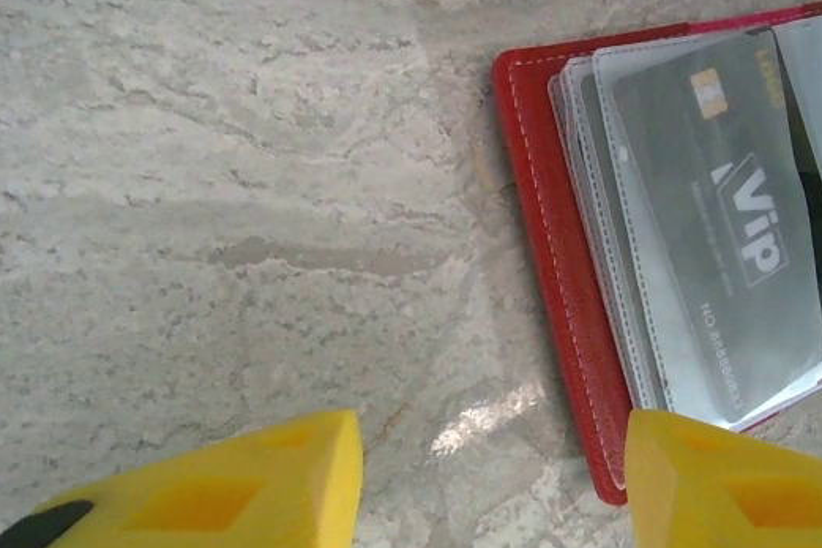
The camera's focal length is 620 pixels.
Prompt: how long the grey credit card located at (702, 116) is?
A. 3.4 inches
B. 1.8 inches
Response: A. 3.4 inches

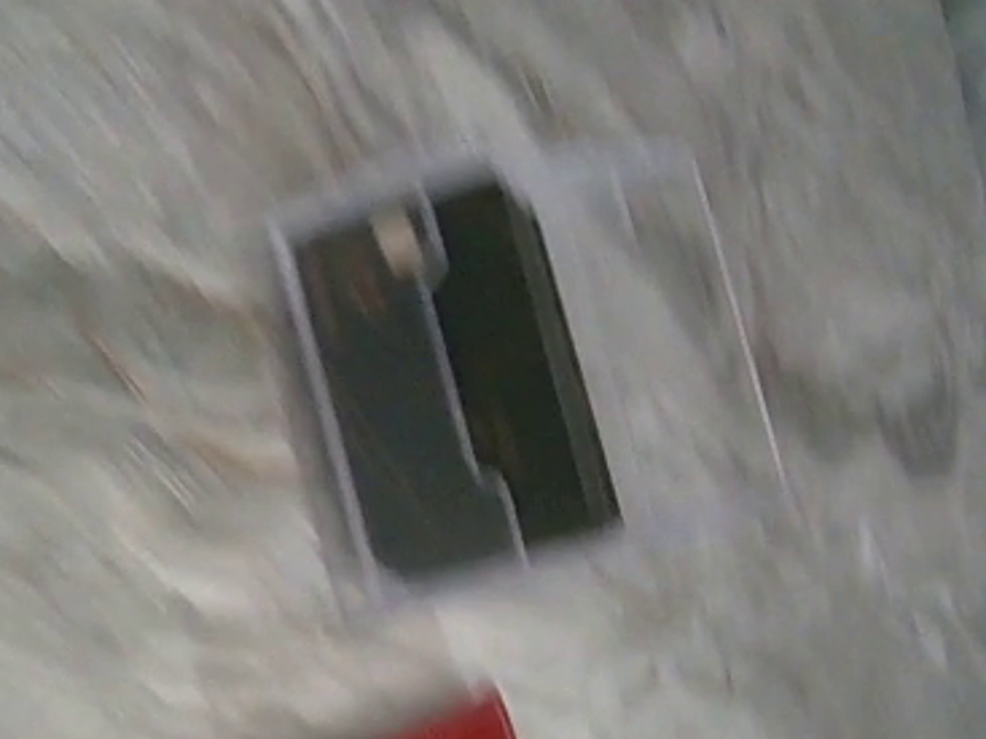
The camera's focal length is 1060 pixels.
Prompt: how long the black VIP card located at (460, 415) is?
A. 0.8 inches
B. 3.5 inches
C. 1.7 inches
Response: B. 3.5 inches

